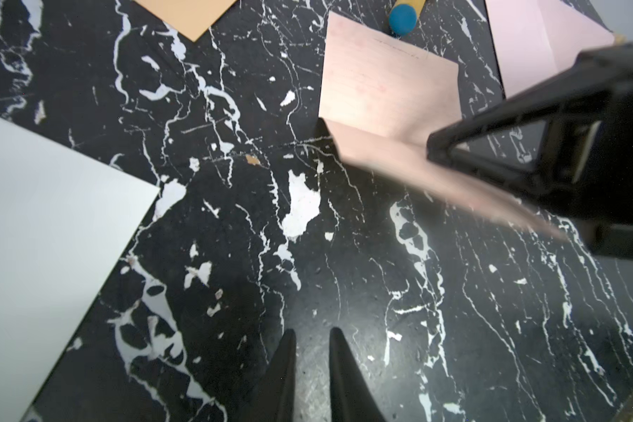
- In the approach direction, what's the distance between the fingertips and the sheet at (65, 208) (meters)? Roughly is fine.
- 0.04 m
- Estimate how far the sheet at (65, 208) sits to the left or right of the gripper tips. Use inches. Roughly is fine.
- left by 5 in
